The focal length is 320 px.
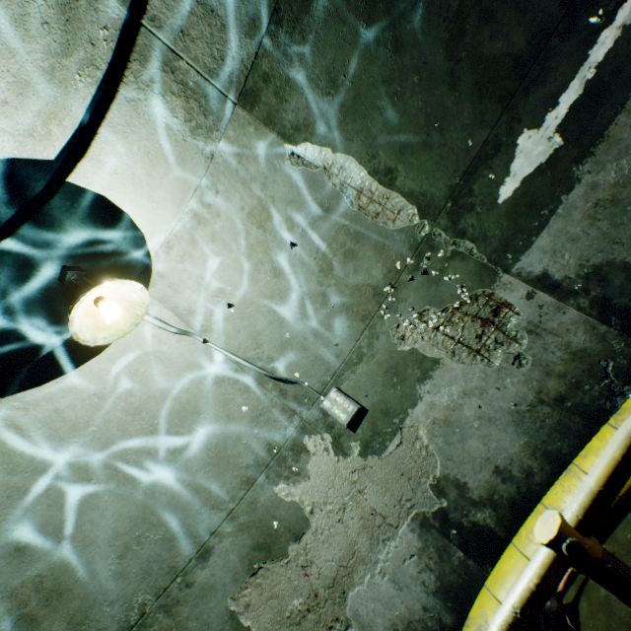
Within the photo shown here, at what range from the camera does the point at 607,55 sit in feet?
9.63

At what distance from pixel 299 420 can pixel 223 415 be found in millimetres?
889

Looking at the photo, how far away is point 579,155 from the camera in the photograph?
3.08 meters

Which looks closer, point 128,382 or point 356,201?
point 128,382

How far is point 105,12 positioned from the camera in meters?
1.64

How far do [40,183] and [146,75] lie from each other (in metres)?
0.89

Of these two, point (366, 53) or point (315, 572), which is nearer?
point (366, 53)

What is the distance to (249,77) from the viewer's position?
252 centimetres

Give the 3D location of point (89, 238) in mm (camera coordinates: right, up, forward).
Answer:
(-1521, 520, 2121)

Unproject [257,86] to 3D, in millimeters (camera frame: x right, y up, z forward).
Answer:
(-475, 1889, 2600)

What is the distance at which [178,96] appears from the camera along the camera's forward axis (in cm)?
208

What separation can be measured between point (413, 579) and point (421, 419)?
158 centimetres

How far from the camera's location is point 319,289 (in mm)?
3748

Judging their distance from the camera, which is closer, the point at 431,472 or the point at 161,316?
the point at 161,316

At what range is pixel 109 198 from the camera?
2086mm

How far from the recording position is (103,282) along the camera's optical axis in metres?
1.85

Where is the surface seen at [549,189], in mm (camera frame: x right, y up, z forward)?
(2370, 1272, 3193)

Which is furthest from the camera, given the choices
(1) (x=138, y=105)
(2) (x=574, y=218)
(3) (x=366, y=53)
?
(2) (x=574, y=218)

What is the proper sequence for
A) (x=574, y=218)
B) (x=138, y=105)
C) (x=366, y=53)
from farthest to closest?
(x=574, y=218)
(x=366, y=53)
(x=138, y=105)

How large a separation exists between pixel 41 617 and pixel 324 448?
271 centimetres

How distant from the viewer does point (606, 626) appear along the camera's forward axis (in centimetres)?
248

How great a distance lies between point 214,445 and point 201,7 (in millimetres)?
3712

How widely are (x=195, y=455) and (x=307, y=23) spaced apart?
419 cm
